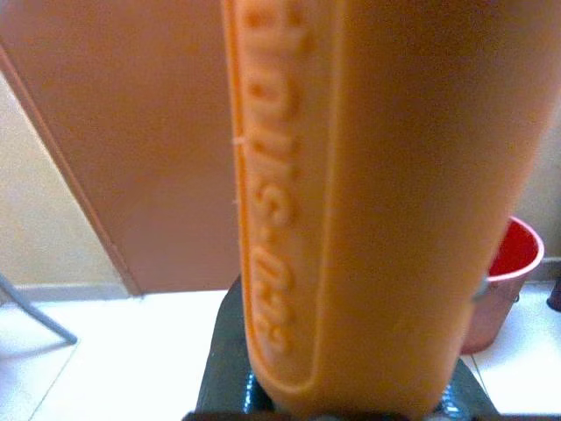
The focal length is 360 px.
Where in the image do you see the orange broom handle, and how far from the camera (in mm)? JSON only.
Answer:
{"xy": [351, 202], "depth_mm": 53}

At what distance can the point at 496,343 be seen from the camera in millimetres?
908

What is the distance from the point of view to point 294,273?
6.3 cm

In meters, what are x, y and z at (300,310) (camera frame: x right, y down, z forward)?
(0.003, 0.018, 0.065)

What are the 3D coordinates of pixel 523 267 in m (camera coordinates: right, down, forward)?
(0.537, 0.128, 0.799)

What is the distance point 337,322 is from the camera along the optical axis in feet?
0.203

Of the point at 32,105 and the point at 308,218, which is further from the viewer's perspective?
the point at 32,105

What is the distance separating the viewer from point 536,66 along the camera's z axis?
0.043 m

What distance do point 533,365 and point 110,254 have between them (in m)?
1.209

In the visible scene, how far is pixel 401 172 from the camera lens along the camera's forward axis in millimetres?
49

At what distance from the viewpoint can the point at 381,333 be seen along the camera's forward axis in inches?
2.38

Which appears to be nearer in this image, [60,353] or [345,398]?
[345,398]

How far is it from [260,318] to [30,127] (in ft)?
3.558

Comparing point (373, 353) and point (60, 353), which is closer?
point (373, 353)

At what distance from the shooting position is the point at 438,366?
0.064 metres

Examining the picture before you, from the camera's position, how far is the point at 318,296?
6.1 cm

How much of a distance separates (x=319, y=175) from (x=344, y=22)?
21 millimetres

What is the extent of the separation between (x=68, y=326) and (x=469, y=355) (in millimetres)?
1208
